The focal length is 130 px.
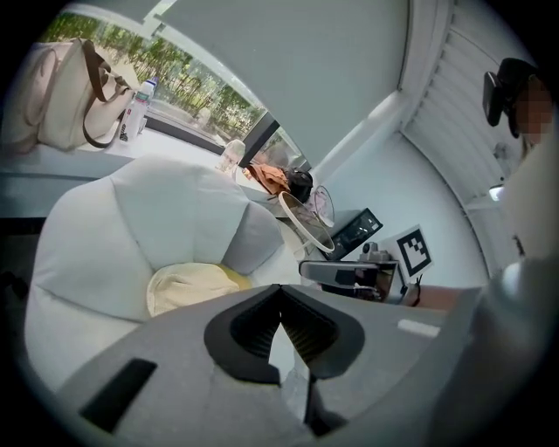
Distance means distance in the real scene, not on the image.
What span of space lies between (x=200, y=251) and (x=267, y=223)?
0.30m

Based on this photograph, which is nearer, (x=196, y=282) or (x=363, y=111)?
(x=196, y=282)

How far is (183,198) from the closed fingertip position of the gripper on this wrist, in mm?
398

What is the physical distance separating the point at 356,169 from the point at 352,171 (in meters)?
0.09

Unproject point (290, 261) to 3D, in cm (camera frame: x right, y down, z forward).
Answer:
(5.5, 22.0, 65.2)

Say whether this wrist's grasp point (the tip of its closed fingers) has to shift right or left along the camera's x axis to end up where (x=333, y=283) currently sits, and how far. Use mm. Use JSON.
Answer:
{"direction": "right", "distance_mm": 67}

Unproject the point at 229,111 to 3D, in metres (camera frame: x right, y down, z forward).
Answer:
(-0.367, -0.784, 0.776)

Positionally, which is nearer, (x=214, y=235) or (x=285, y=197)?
(x=214, y=235)

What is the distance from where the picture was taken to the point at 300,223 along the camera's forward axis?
30.55 inches

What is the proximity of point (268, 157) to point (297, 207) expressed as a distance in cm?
63.3

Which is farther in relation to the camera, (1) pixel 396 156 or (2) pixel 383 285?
(1) pixel 396 156

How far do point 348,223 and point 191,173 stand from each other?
7.121 ft

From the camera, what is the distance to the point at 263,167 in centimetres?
104.1

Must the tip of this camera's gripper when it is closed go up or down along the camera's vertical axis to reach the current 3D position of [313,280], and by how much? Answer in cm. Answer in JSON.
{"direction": "down", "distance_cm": 3.9}

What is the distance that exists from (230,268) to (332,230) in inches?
92.20

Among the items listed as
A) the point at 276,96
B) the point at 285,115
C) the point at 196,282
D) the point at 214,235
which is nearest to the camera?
the point at 196,282

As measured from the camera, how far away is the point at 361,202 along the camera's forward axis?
7.387ft

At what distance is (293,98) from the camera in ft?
2.09

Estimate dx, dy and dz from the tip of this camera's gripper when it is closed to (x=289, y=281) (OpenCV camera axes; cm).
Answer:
(3.9, 24.5, 47.5)

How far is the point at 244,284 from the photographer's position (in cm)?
52.6

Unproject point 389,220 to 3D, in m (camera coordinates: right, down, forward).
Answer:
(2.003, 0.040, 2.015)

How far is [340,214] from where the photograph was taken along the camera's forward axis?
2.43 meters

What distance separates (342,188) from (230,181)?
2.42m

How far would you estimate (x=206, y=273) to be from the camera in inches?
14.02

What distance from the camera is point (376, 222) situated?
1801 mm

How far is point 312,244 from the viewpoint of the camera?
2118 mm

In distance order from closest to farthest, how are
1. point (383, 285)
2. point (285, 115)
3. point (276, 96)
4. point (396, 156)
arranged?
point (383, 285) → point (276, 96) → point (285, 115) → point (396, 156)
